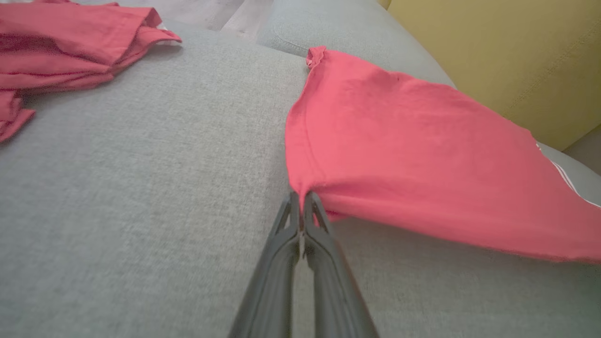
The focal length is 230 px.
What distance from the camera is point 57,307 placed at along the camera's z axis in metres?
0.10

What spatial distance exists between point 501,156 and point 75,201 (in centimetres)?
35.0

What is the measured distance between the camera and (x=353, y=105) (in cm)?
23.4

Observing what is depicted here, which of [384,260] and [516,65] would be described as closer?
[384,260]

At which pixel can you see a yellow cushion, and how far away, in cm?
[507,57], 55.7 cm

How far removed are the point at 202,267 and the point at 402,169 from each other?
15.8cm

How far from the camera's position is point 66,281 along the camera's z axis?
0.337ft

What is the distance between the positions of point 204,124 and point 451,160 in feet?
0.72

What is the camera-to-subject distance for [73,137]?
0.15 meters

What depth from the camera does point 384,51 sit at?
56.1 centimetres

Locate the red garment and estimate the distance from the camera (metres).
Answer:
[422,154], 0.206 metres

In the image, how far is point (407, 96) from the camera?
10.89 inches

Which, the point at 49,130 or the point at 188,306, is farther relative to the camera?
the point at 49,130

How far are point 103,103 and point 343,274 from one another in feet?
0.70

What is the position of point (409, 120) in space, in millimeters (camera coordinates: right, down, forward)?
(116, -63, 243)

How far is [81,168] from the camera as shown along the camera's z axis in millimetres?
135

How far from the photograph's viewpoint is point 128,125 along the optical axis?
163 mm

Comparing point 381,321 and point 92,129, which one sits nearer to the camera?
point 381,321

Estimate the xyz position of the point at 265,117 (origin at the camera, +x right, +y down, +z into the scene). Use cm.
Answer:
(-3.2, -5.7, 20.9)
